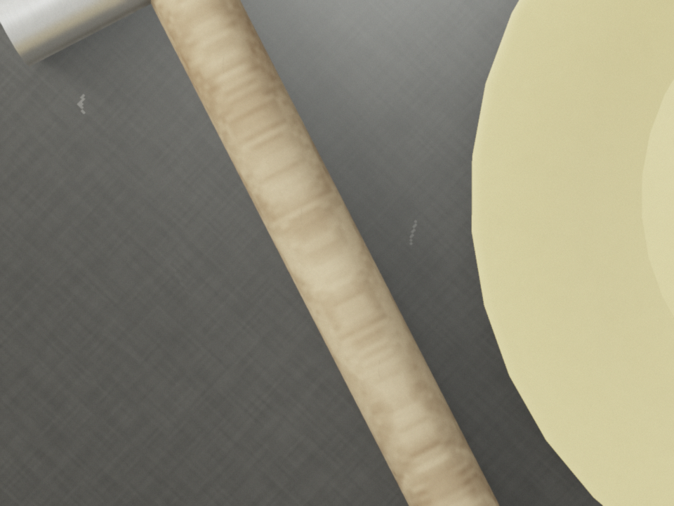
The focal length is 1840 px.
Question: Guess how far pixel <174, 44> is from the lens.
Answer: 56.4 cm

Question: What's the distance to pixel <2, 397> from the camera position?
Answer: 58.3 cm

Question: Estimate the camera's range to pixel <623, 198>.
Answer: 57.5 cm

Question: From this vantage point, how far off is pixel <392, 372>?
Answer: 55.7 cm

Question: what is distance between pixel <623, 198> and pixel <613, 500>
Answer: 9.4 cm

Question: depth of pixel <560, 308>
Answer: 56.7 cm

